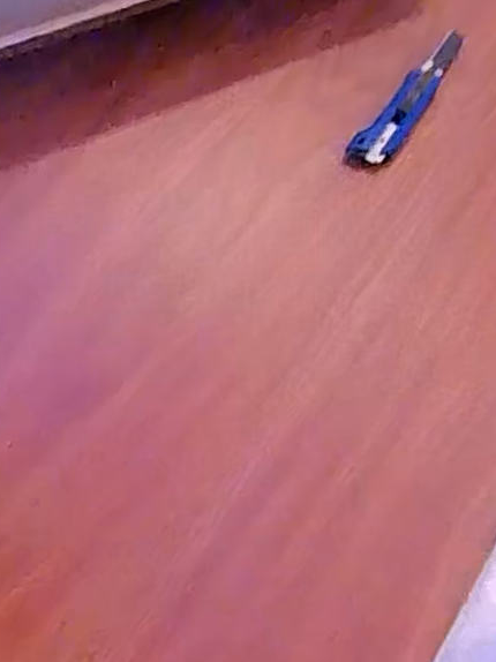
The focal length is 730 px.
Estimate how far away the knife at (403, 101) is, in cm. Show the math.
Opposite edges: (463, 35), (351, 165)
Real size across the line of sight ~ 16.4 cm
Size in pixels = sqrt((463 - 351)**2 + (165 - 35)**2) = 172 px
Depth = focal length * real size / size in pixels = 730 * 16.4 / 172 = 69.6 cm
